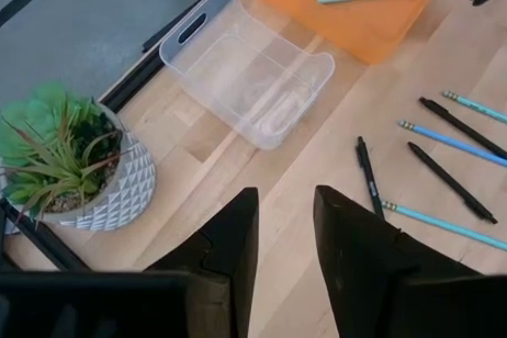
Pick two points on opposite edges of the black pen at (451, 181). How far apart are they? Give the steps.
True size ≈ 14.1 cm
Endpoints: (412, 143), (493, 223)
Apparent size = sqrt((493 - 412)^2 + (223 - 143)^2) = 114 px
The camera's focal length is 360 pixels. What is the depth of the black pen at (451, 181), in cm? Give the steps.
Depth = focal length * true size / apparent size = 360 * 14.1 / 114 = 44.5 cm
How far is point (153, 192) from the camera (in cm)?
45.7
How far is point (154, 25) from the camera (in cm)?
155.7
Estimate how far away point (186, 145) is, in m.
0.49
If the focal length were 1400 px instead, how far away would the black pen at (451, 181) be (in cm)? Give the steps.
Depth = focal length * true size / apparent size = 1400 * 14.1 / 114 = 173.2 cm
